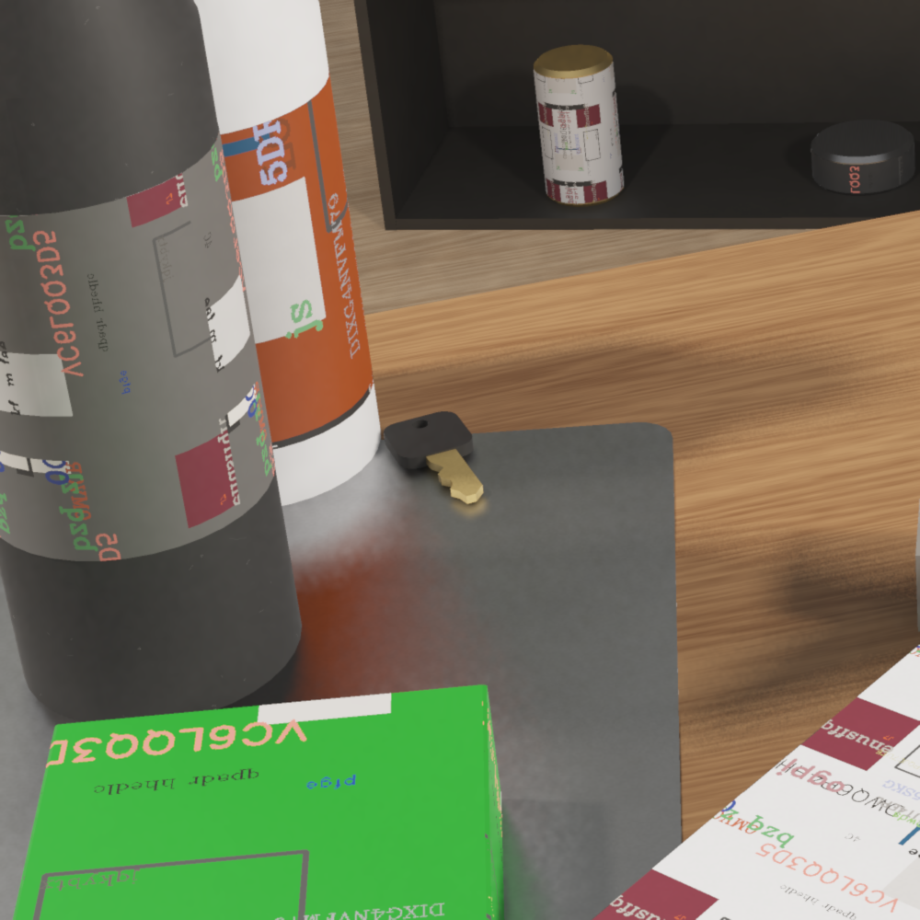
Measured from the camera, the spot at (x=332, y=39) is 272.6 cm away.
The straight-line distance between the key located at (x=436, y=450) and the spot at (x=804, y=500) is 8.9 cm.
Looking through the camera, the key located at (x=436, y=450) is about 63.5 cm away.
